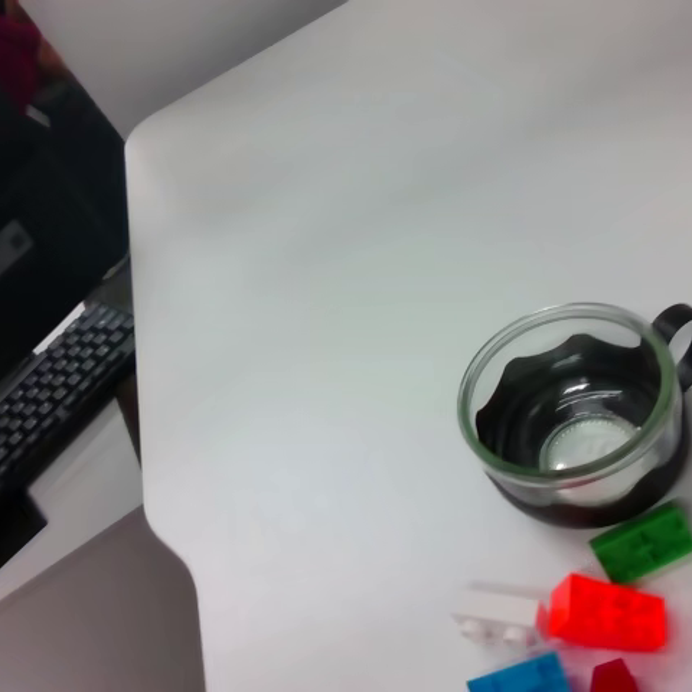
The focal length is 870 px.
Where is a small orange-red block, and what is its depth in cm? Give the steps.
Position in the image: (596, 613)
Edge pixels: (601, 646), (616, 586)
Size in pixels = sqrt((616 - 601)^2 + (646 - 586)^2) = 62 px
True size ≈ 1.9 cm
Distance = focal length * true size / size in pixels = 870 * 1.9 / 62 = 26.7 cm
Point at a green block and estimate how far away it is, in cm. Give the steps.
Position in the image: (653, 539)
Edge pixels: (602, 565), (686, 523)
Size in pixels = sqrt((686 - 602)^2 + (565 - 523)^2) = 94 px
True size ≈ 3.1 cm
Distance = focal length * true size / size in pixels = 870 * 3.1 / 94 = 28.7 cm
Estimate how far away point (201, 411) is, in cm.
45.0
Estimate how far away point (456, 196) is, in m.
0.466
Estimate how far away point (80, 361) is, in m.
0.854
